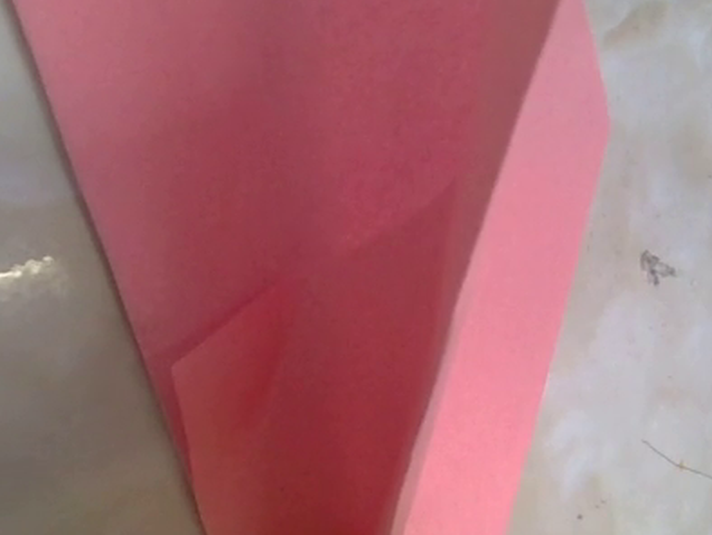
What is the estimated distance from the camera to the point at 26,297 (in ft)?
0.24

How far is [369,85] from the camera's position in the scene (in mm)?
99

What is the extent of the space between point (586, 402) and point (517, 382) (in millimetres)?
19

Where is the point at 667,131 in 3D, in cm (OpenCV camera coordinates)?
(6.3, -2.7, 14.4)

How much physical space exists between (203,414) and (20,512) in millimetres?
22

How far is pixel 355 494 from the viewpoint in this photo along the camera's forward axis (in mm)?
93

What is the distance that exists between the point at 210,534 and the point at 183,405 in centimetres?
1.6

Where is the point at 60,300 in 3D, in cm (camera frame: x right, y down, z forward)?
(-3.1, 0.4, 7.6)

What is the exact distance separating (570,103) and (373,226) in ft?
0.17

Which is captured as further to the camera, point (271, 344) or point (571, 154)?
point (571, 154)

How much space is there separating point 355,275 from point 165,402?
0.03 metres

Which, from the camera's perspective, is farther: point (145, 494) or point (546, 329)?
point (546, 329)

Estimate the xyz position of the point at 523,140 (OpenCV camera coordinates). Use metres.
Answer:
(0.027, -0.021, 0.118)

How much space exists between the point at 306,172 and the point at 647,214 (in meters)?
0.08

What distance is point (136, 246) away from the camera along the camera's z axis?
0.08 m

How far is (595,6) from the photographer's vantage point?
0.13m

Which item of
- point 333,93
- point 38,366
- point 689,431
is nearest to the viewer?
point 38,366

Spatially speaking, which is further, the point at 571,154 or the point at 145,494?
the point at 571,154

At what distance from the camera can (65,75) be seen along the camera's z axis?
3.00 inches

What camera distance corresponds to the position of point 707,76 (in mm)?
153

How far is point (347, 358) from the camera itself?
9.4cm

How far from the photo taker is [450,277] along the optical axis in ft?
0.34

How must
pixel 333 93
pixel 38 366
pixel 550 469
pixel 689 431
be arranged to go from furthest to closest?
pixel 689 431 > pixel 550 469 > pixel 333 93 > pixel 38 366
